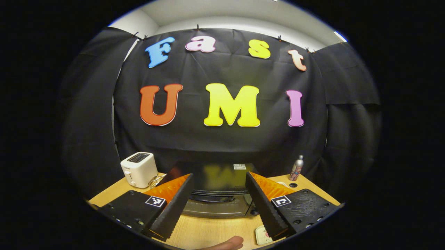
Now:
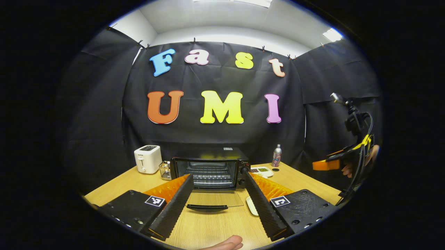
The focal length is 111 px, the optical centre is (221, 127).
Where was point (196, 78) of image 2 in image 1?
[199, 68]
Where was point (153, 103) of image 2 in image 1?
[147, 100]
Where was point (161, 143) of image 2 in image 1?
[156, 149]
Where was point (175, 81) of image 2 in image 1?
[173, 73]
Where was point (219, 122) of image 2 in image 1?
[228, 125]
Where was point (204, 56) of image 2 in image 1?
[210, 42]
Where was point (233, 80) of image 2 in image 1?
[246, 71]
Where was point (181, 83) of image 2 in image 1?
[180, 75]
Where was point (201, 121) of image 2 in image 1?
[206, 122]
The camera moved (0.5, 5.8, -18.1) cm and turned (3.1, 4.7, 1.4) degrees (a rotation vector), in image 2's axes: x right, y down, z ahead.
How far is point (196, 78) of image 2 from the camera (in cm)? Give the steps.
Match in image 1: (199, 68)
Lens distortion: too large to triangulate
Estimated depth ~ 77.9 cm
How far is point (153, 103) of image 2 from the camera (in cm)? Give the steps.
Match in image 1: (147, 100)
Lens distortion: too large to triangulate
Estimated depth ~ 69.6 cm
